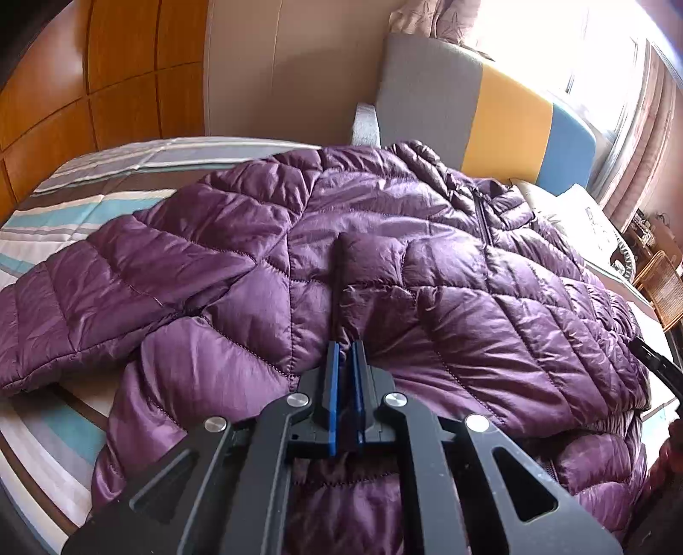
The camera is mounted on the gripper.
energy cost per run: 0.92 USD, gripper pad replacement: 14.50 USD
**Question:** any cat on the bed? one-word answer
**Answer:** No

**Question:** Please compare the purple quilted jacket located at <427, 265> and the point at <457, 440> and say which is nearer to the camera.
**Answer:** The point at <457, 440>.

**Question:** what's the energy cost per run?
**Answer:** The energy cost per run is 0.92 USD.

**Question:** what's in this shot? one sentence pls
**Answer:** A gripper's two black jaws are over a shiny quilted garment lying on a striped bed, with a multicolored headboard and a bright window behind.

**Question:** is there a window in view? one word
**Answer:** Yes

